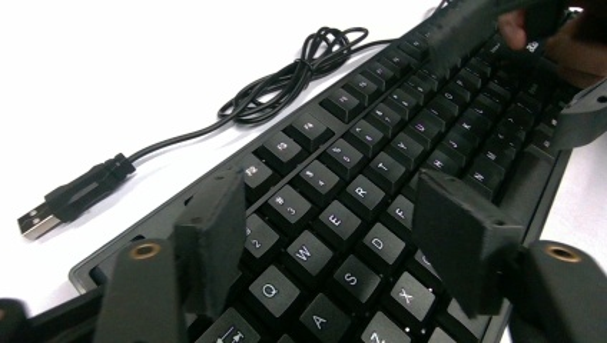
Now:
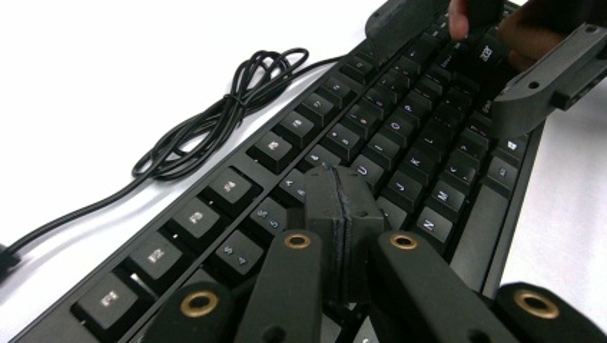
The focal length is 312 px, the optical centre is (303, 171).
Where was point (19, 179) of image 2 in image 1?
[125, 111]
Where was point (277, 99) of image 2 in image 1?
[337, 70]
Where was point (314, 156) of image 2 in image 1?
[378, 112]
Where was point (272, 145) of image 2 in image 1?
[343, 99]
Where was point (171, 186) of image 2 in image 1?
[249, 129]
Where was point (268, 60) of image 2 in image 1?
[330, 36]
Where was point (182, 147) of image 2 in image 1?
[259, 99]
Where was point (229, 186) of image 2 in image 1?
[308, 126]
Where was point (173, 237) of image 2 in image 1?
[263, 161]
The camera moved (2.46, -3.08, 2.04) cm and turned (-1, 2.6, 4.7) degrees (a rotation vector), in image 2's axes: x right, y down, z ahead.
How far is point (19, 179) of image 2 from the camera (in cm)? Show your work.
In image 1: (125, 111)
Lens distortion: small
With the camera's turn undone = (125, 111) rotated by (1, -2.6, -4.7) degrees = (100, 119)
Shift in x = 100 - 19 = 81 px
Pixels from centre = 100 - 303 = -203 px
Depth = (focal length * move right - pixels from centre * move ahead) / shift = (312 * 2.46 - (-203) * 2.04) / 81 = (767.52 - (-414.12)) / 81 = 1181.64 / 81 = 14.6 cm
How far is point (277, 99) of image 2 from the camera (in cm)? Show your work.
In image 1: (337, 70)
Lens distortion: small
With the camera's turn undone = (337, 70) rotated by (1, -2.6, -4.7) degrees = (314, 62)
Shift in x = 314 - 277 = 37 px
Pixels from centre = 314 - 303 = 11 px
Depth = (focal length * move right - pixels from centre * move ahead) / shift = (312 * 2.46 - 11 * 2.04) / 37 = (767.52 - 22.44) / 37 = 745.08 / 37 = 20.1 cm
